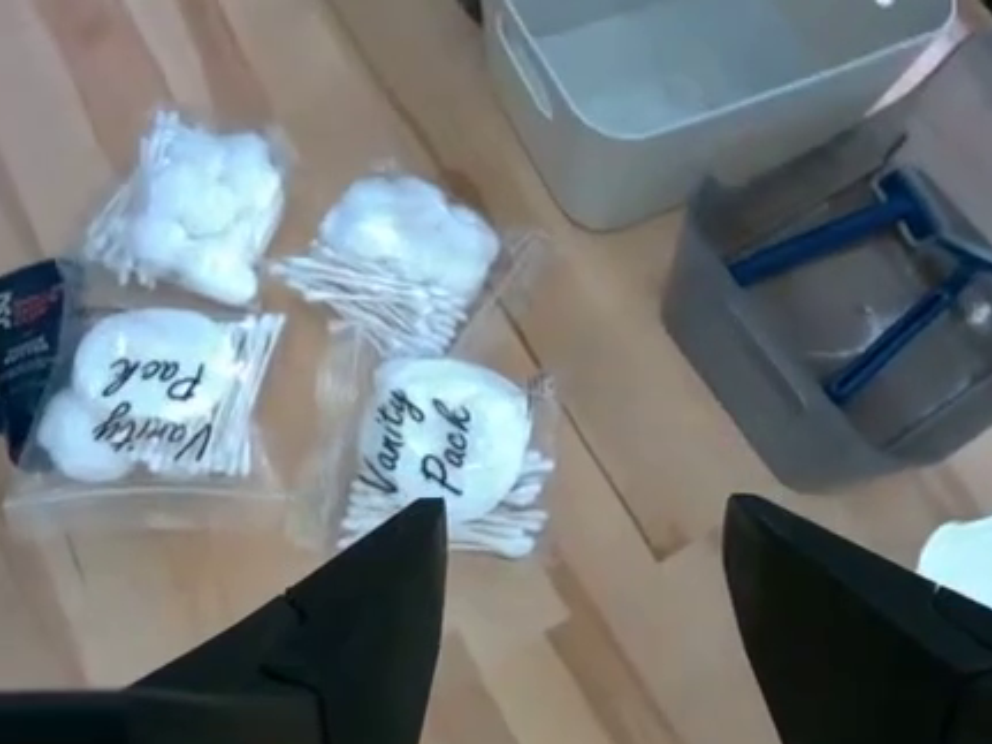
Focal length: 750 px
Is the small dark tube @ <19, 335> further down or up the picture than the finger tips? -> The small dark tube @ <19, 335> is further up in the picture.
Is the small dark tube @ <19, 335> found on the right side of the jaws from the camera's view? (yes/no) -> No.
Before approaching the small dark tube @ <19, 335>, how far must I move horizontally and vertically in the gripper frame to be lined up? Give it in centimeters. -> Move 23.2 cm left and 2.6 cm down.
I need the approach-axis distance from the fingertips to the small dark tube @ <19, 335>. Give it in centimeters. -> Estimated 21.6 cm.
